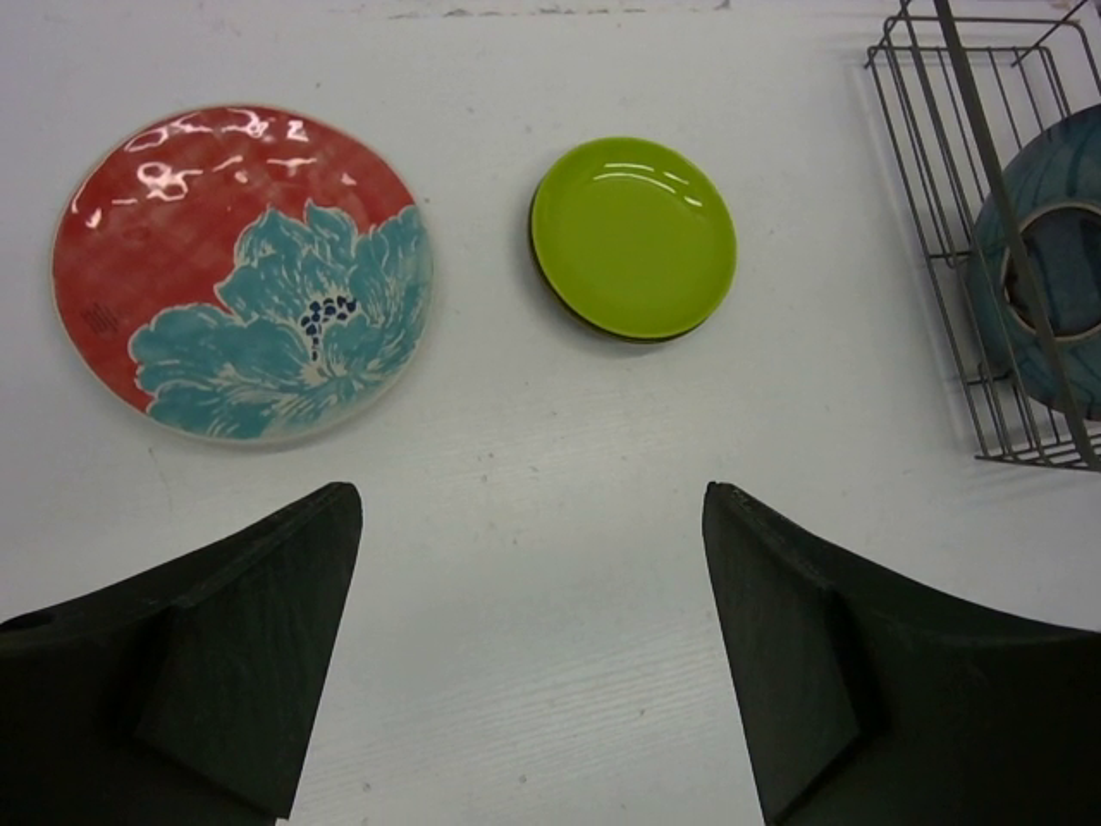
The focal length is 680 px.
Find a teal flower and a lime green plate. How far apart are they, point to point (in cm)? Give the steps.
Teal flower: at (327, 302), depth ≈ 42.2 cm
Lime green plate: at (632, 228), depth ≈ 48.2 cm
Offset in the image plane ≈ 20.8 cm
Depth offset = 48.2 - 42.2 = 6.0 cm
Straight-line distance = √(offset in the image plane² + depth offset²) = √(20.8² + 6.0²) = 21.6 cm
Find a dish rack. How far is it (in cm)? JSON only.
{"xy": [969, 86], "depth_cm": 53.1}
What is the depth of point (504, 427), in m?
0.448
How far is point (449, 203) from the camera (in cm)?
46.7
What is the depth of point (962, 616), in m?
0.074
